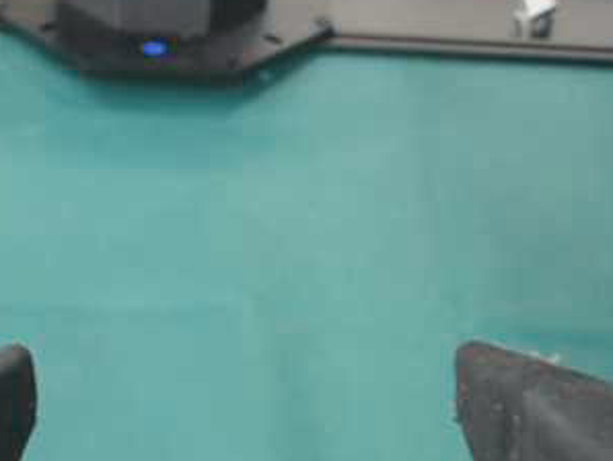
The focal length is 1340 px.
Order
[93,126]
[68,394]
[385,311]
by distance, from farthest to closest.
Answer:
[93,126], [385,311], [68,394]

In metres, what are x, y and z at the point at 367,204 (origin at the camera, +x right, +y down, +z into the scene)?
(0.030, -0.012, 0.660)

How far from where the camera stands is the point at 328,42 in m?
0.759

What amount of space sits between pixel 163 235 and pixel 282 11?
0.190 meters

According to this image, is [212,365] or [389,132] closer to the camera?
[212,365]

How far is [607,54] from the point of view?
0.790m

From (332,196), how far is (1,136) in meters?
0.167

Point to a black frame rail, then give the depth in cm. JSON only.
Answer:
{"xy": [482, 3], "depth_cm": 82.3}

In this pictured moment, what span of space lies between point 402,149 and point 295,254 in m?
0.108

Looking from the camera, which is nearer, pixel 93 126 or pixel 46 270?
pixel 46 270

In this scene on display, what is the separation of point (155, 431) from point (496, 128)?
29.0cm

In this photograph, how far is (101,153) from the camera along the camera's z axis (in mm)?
667

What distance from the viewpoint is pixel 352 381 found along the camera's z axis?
56.1 cm

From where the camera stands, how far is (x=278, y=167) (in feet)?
2.218

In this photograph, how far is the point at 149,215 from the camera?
2.075ft

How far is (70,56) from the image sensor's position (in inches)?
27.86

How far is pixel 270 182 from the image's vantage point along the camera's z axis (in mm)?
666

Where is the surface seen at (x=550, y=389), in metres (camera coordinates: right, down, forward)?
(0.024, 0.016, 0.133)
